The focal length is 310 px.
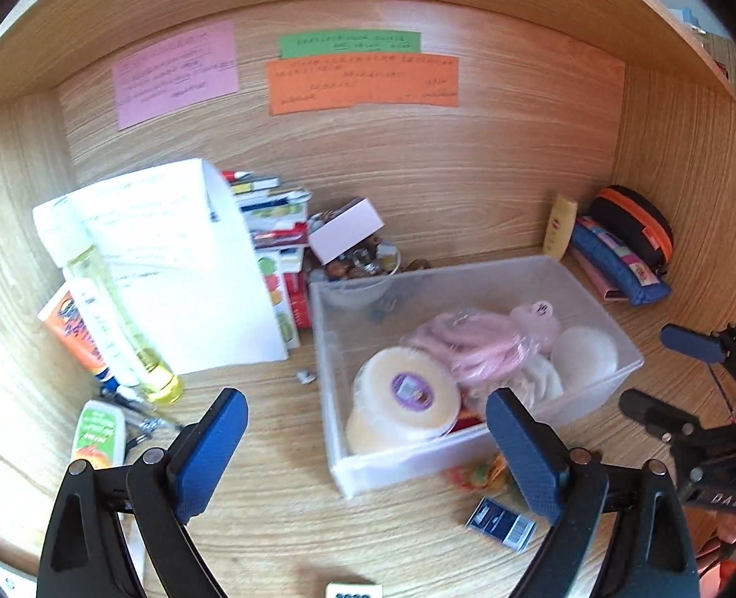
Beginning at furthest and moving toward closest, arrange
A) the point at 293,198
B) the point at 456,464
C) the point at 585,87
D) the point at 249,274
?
the point at 585,87 → the point at 293,198 → the point at 249,274 → the point at 456,464

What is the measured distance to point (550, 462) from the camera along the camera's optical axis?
61 millimetres

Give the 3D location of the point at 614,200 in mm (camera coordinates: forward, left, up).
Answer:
(336, -367, 150)

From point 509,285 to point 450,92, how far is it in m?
0.23

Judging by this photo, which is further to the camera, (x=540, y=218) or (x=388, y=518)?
(x=540, y=218)

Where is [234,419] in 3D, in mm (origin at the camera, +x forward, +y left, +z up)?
(94, 46, -41)

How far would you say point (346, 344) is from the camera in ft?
1.01

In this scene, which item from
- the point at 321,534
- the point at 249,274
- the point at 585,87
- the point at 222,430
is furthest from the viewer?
the point at 585,87

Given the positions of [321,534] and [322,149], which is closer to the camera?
[321,534]

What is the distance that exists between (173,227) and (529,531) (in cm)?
31.0

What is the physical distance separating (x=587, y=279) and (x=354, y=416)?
0.40m

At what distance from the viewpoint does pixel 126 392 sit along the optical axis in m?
0.25

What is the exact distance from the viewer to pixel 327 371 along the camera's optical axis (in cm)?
19.2

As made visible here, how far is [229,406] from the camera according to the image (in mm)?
92

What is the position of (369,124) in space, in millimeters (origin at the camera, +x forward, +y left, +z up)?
(297, -1, 189)

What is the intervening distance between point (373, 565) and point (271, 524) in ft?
0.26

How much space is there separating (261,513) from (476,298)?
28.1 centimetres

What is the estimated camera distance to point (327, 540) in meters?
0.17

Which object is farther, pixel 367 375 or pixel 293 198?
pixel 293 198

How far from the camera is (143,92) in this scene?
20.4 cm

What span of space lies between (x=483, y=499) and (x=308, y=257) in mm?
272

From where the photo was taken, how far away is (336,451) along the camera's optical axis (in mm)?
149

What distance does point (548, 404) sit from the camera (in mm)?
163
